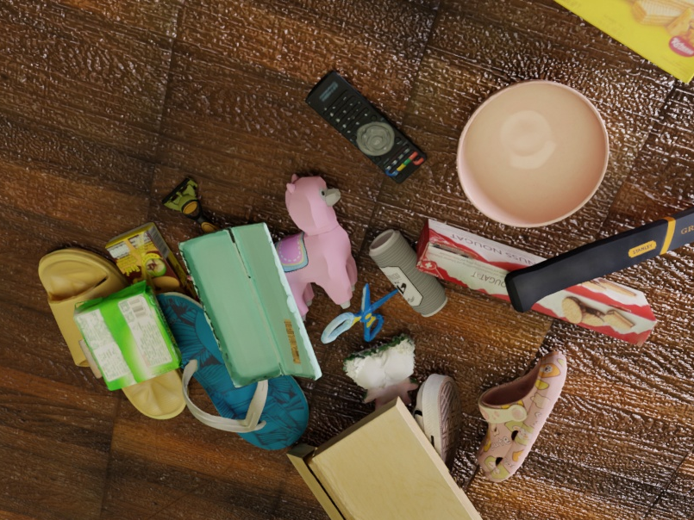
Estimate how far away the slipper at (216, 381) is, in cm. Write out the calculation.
Opposite edges: (157, 297), (308, 419)
True span parallel to the image plane ≈ 24.4 cm
Apparent span = √((308 - 157)² + (419 - 297)²) = 194 px
Focal length ≈ 790 px
Depth = focal length × true span / apparent span = 790 × 24.4 / 194 = 99.4 cm
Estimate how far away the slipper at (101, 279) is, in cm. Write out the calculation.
Opposite edges: (62, 249), (159, 420)
True span parallel to the image plane ≈ 24.5 cm
Apparent span = √((159 - 62)² + (420 - 249)²) = 197 px
Depth = focal length × true span / apparent span = 790 × 24.5 / 197 = 98.2 cm
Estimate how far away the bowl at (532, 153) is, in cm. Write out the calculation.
Opposite edges: (456, 153), (608, 153)
True span parallel to the image plane ≈ 15.5 cm
Apparent span = 608 - 456 = 152 px
Depth = focal length × true span / apparent span = 790 × 15.5 / 152 = 80.6 cm
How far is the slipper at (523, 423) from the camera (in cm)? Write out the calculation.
Opposite edges: (559, 351), (489, 481)
True span parallel to the image plane ≈ 18.4 cm
Apparent span = √((559 - 489)² + (481 - 351)²) = 148 px
Depth = focal length × true span / apparent span = 790 × 18.4 / 148 = 98.2 cm
